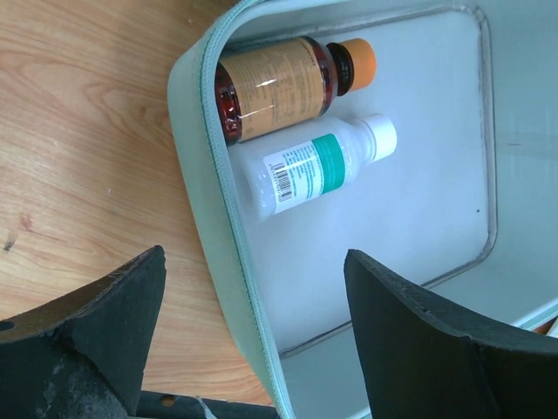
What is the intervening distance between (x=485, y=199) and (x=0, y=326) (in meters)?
0.347

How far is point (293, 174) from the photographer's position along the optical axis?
19.8cm

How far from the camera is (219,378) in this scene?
26.4 cm

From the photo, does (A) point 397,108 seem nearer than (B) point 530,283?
Yes

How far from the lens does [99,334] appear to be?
84mm

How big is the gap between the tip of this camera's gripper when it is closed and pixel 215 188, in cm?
3.5

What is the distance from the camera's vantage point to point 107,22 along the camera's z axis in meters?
0.193

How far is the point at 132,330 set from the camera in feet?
0.352

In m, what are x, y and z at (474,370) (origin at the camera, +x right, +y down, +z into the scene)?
(0.033, 0.027, 0.064)

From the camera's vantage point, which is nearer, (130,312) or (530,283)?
(130,312)

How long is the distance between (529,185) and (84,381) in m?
0.326

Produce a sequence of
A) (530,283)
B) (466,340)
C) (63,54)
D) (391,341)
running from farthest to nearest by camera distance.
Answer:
(530,283) → (63,54) → (391,341) → (466,340)

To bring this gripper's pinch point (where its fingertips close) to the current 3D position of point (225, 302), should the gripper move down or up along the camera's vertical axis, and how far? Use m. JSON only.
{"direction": "down", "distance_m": 0.038}

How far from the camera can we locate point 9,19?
6.89 inches

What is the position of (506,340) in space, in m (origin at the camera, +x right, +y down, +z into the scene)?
(0.040, 0.023, 0.068)

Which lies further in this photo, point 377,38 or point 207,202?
point 377,38

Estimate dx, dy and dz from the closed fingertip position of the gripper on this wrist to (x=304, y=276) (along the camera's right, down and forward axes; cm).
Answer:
(2.7, 2.8, 11.6)

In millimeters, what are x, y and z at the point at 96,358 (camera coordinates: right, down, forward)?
(-42, 34, 83)

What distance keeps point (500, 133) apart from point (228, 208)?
253mm

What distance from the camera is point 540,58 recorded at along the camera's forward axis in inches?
10.36

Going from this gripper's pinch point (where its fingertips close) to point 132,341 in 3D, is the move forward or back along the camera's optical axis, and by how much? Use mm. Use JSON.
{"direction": "back", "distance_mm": 41}

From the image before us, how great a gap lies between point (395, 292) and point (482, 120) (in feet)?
0.868

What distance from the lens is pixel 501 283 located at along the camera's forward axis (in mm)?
304

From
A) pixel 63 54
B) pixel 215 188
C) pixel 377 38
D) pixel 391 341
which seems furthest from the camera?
pixel 377 38

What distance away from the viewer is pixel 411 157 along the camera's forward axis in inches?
11.24

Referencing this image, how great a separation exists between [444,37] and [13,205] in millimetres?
299

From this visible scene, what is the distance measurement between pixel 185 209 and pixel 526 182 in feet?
0.850
